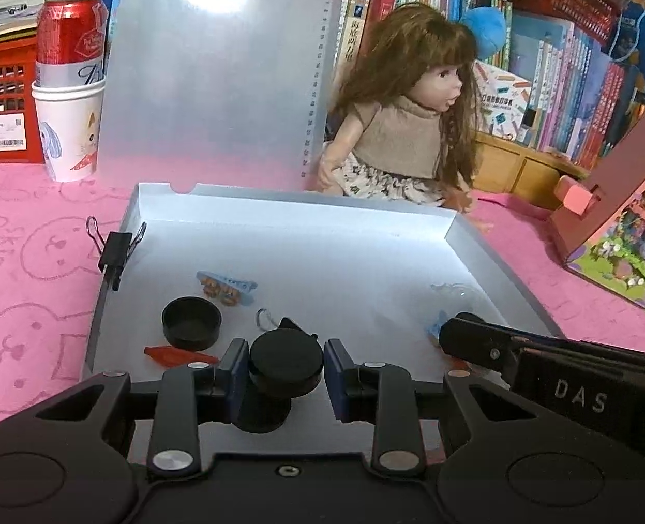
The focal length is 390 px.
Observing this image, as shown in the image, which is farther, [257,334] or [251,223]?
[251,223]

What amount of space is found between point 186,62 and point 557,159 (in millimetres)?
570

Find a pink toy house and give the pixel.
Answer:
(627, 219)

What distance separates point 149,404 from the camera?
0.09 meters

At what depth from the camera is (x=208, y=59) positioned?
316 millimetres

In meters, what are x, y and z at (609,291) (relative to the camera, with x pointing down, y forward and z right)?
(0.040, 0.404, 0.379)

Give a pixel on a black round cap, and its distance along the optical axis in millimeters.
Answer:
(286, 368), 140 millimeters

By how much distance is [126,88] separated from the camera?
29.7 cm

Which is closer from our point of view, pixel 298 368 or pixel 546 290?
pixel 298 368

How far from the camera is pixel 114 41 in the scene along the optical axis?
0.28m

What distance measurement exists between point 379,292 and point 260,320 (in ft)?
0.32

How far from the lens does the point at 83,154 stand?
303mm

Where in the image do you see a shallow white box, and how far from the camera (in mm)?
(119, 296), 207 mm

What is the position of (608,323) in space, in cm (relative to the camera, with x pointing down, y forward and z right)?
(6.9, 34.4, 32.5)

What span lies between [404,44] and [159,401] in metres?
0.34

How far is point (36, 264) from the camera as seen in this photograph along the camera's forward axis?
213 mm

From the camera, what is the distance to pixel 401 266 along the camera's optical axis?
0.31 meters

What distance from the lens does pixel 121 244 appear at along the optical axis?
20.3cm

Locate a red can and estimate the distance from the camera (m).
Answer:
(71, 37), 0.224 m

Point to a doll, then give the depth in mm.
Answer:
(400,136), 379 mm

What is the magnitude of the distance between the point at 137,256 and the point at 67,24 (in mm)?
205

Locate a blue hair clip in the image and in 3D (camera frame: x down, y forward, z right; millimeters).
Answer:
[226,286], at (15, 226, -57)

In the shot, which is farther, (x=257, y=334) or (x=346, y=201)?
(x=346, y=201)
